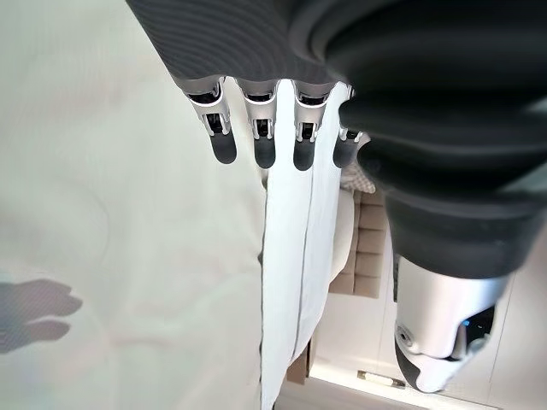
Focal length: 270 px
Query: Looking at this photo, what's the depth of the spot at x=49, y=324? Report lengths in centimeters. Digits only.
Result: 22.7
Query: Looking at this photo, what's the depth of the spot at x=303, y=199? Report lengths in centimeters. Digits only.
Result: 84.3
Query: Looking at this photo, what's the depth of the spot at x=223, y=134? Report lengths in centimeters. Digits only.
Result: 15.1
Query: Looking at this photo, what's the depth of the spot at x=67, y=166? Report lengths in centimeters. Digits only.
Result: 22.1
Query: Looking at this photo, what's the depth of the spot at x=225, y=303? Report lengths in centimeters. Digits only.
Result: 45.5
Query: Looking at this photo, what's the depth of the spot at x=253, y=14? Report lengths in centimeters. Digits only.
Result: 6.2
